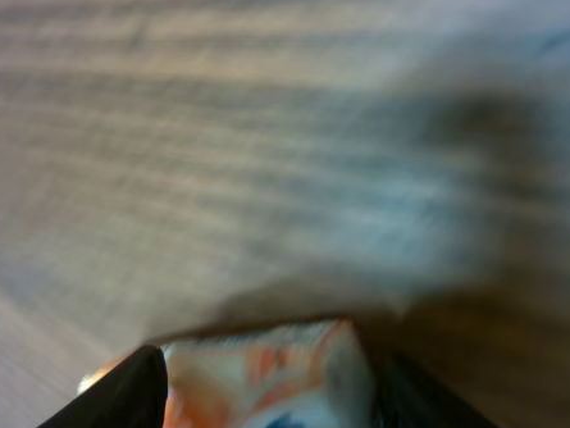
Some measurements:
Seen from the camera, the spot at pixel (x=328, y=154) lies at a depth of 0.099 metres.
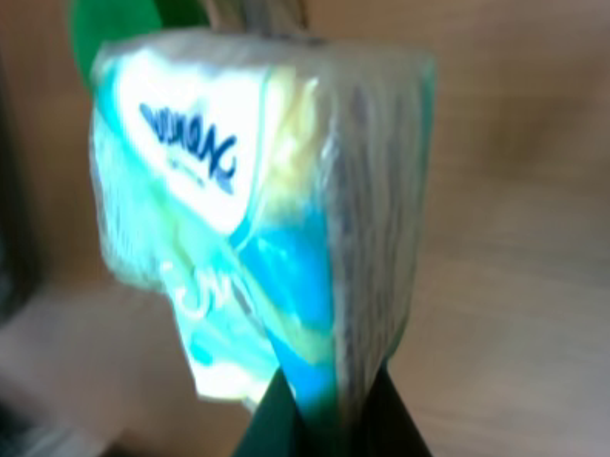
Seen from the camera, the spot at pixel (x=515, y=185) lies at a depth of 0.206 metres.
